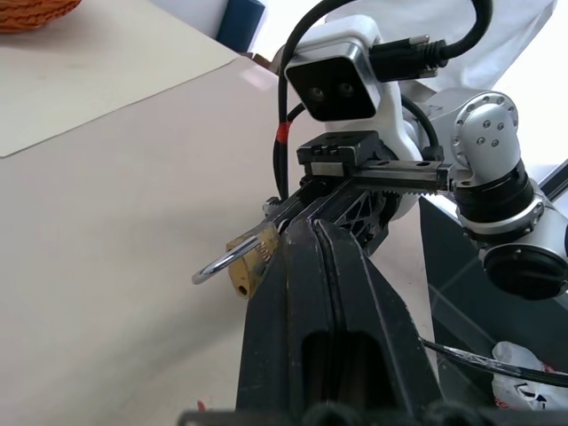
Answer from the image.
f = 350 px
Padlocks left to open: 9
Assess if the point at (163, 224) is at a larger distance from the camera than the padlock seen at (248, 265). yep
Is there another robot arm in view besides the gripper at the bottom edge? Yes, there is.
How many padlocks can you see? Just one.
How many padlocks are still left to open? There are 9 padlocks left to open.
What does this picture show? A white and black robot arm is near a brass padlock above a pale tabletop, with the dark fingers of the camera's own gripper in the foreground.
